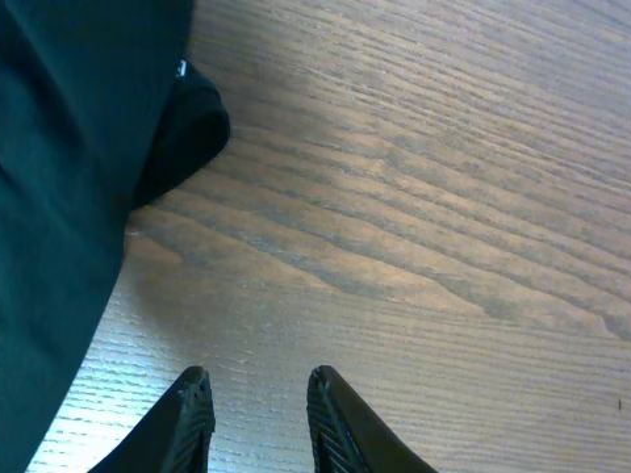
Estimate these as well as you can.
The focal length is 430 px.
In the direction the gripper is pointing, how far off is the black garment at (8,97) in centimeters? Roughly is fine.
around 9 cm
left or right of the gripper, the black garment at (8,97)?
left
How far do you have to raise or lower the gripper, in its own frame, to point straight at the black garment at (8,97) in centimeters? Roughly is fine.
up 5 cm
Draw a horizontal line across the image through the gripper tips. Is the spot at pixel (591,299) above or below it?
above
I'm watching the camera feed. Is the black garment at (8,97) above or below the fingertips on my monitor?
above
